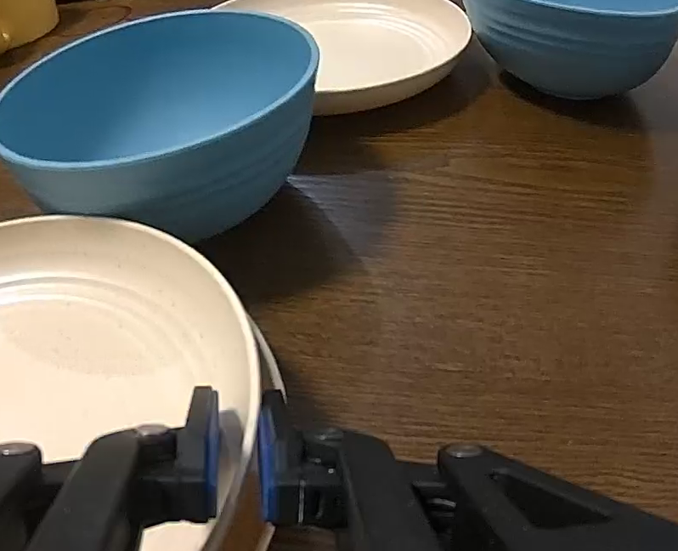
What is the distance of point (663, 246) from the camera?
0.867 feet

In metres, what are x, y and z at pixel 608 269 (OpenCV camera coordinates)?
(0.118, -0.002, 0.256)

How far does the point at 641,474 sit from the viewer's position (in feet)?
0.610

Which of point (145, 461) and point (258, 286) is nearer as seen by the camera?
point (145, 461)

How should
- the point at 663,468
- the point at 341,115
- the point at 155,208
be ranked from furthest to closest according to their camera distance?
the point at 341,115, the point at 155,208, the point at 663,468

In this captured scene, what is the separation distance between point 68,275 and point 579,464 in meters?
0.186

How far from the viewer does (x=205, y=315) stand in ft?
0.586

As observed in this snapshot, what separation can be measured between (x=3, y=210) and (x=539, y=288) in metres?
0.280

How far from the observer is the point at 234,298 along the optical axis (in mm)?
161

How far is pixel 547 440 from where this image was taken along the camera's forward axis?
0.199 m

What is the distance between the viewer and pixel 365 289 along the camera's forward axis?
256mm

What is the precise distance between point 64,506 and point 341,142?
29.1cm

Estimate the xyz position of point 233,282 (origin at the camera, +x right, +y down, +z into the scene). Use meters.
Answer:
(-0.044, 0.003, 0.262)

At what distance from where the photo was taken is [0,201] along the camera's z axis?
321 millimetres

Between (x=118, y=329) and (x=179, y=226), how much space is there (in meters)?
0.056

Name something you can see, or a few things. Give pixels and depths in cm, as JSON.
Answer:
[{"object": "big blue ribbed bowl", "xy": [157, 127], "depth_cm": 31.4}]

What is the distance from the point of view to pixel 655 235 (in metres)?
0.270

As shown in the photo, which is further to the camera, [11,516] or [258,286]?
[258,286]
